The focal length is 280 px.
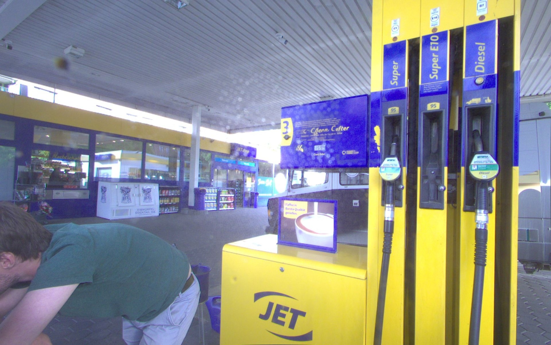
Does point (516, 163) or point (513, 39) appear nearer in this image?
point (513, 39)

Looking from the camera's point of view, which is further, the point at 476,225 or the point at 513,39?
the point at 476,225

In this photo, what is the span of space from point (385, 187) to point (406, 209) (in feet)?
13.1

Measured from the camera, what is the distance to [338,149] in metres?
1.25

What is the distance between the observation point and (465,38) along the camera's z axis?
1.03 metres

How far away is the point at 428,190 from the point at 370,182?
0.25 m

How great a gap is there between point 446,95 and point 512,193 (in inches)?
17.5

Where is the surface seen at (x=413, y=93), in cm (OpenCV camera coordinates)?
(63, -37, 130)

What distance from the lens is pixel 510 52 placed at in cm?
116

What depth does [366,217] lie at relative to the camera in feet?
17.0

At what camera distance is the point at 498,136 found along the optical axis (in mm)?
1131

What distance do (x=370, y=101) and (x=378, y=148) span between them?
0.94 ft

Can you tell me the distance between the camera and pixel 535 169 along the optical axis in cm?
107

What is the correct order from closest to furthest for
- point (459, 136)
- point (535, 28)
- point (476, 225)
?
point (459, 136), point (535, 28), point (476, 225)

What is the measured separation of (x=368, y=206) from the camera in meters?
5.17

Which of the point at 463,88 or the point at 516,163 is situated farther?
the point at 516,163

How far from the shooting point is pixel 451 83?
125 centimetres

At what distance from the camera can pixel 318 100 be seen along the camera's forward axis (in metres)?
1.45

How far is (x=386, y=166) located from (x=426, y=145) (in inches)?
19.0

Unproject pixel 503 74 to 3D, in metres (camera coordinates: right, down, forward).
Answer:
(0.92, -0.40, 1.14)

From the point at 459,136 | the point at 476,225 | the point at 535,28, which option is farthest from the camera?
the point at 476,225

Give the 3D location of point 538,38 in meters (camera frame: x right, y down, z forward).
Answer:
(0.99, -0.50, 1.06)

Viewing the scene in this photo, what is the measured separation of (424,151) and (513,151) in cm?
33
